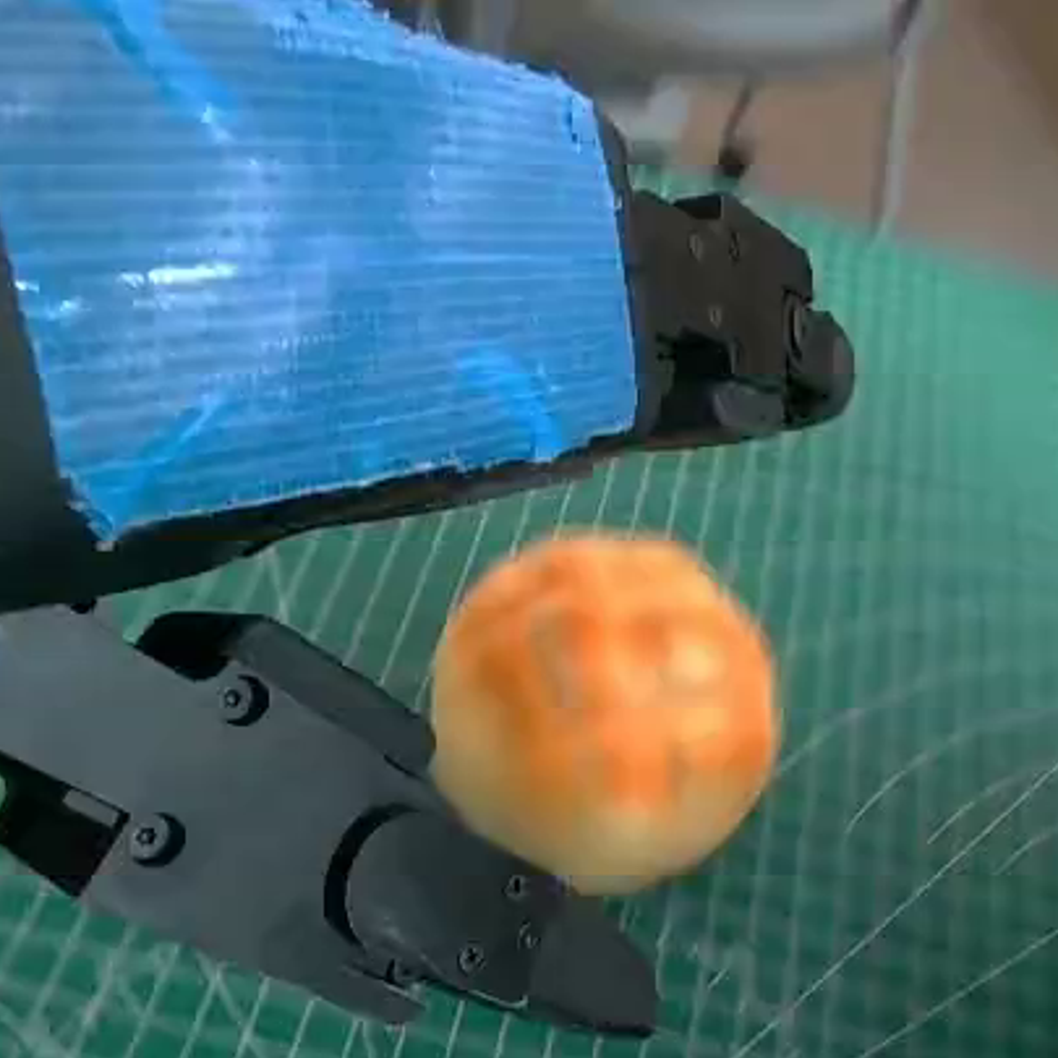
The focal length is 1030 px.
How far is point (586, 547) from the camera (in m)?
0.209
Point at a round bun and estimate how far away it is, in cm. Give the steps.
Pixel: (607, 683)
Endpoints: (604, 534), (604, 892)
Size in pixels = 892 - 534 = 358 px
Real size ≈ 7.1 cm
Distance = focal length * real size / size in pixels = 1030 * 7.1 / 358 = 20.4 cm
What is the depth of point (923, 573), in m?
0.291
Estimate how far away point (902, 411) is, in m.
0.326
